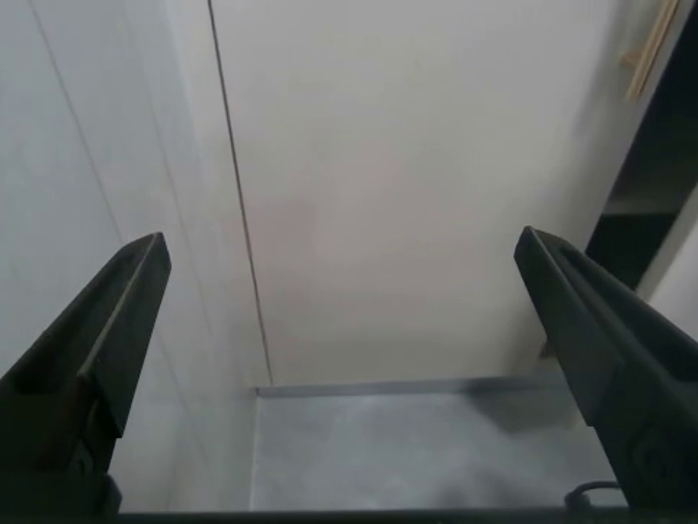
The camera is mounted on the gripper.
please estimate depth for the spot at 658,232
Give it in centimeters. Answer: 58.5 cm
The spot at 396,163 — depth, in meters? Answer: 0.487 m
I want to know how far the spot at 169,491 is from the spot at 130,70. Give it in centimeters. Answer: 33.6 cm
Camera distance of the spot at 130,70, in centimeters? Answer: 31.6 cm
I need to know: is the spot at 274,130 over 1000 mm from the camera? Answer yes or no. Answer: no
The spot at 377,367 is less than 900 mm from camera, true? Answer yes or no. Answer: yes
